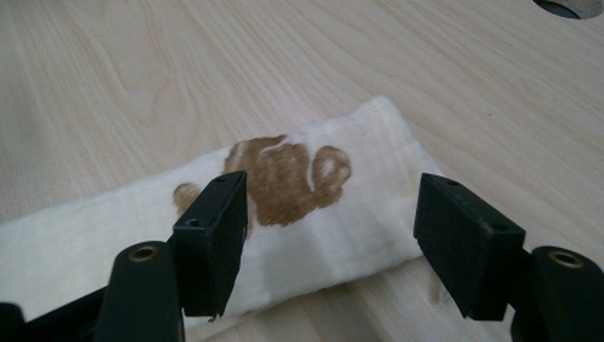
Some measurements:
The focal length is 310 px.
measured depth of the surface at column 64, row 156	6 inches.
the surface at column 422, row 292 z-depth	5 inches.
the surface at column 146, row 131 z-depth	7 inches.
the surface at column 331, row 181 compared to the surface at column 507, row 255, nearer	The surface at column 507, row 255.
